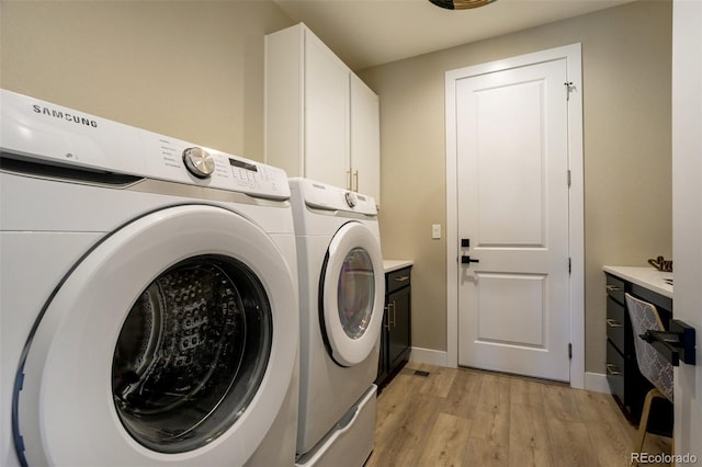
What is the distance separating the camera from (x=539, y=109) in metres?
2.16

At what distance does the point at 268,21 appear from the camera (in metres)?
1.91

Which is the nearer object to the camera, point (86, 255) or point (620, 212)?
point (86, 255)

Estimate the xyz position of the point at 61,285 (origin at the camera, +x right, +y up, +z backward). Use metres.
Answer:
(-0.39, -0.07, -0.42)

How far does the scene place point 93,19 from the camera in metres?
1.12

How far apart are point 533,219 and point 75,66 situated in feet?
8.39

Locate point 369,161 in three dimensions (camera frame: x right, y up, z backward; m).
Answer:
(0.15, 0.58, -2.49)

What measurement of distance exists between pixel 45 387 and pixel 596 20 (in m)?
3.06

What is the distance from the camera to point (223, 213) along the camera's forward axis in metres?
0.60

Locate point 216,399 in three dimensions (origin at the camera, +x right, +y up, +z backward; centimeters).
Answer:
(-31, -38, -70)

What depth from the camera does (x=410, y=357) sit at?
99.7 inches

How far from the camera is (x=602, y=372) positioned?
1.99 metres

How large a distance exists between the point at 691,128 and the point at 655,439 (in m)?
1.71

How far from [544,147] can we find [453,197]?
0.69 meters

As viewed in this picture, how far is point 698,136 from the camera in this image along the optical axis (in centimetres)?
57

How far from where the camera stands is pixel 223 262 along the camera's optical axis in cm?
68

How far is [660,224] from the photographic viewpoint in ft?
6.17

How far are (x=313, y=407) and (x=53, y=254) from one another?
0.78 meters

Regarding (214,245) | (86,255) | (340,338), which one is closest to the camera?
(86,255)

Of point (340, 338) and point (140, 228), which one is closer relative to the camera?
point (140, 228)

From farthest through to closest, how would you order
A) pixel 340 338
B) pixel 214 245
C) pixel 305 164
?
pixel 305 164, pixel 340 338, pixel 214 245

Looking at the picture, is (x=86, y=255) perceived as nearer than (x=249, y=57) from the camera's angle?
Yes

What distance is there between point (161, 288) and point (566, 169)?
2425mm
